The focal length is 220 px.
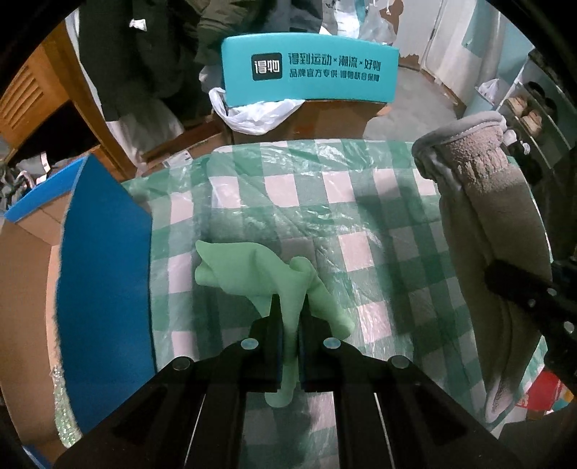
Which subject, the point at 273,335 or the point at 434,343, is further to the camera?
the point at 434,343

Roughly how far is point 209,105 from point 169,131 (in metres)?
0.162

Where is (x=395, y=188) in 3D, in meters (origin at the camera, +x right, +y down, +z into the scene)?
(0.120, -0.061, 0.220)

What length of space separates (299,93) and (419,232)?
307mm

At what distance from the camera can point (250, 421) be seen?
13.0 cm

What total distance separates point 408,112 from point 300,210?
41.87 inches

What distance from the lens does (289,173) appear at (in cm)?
21.2

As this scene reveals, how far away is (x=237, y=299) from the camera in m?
0.164

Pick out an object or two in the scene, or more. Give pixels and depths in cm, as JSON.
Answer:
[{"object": "green-and-white checked tablecloth", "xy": [361, 217], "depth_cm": 20.8}, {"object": "light green cloth", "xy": [252, 271], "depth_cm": 11.2}, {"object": "white plastic bag", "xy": [256, 112], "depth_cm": 33.4}]

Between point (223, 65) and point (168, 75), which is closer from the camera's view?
point (223, 65)

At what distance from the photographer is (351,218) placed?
8.16 inches

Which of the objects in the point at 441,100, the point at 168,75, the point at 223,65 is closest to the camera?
the point at 223,65

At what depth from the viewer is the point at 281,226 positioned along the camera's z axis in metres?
0.197

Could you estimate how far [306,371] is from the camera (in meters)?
0.068

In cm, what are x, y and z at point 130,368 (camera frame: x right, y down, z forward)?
(-11.6, 9.3, 11.3)

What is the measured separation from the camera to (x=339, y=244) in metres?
0.198

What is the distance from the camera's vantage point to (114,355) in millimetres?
100
